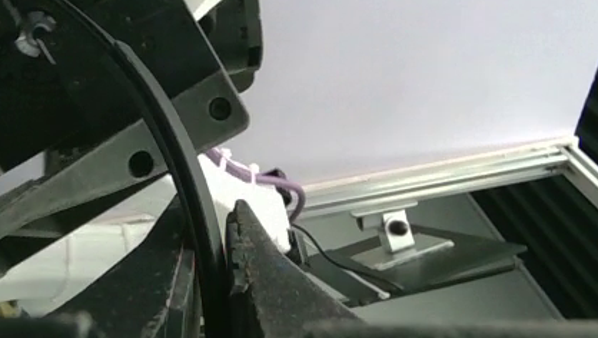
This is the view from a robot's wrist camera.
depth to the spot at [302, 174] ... 90.5 centimeters
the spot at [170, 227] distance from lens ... 11.7 centimeters
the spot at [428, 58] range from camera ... 81.6 centimeters
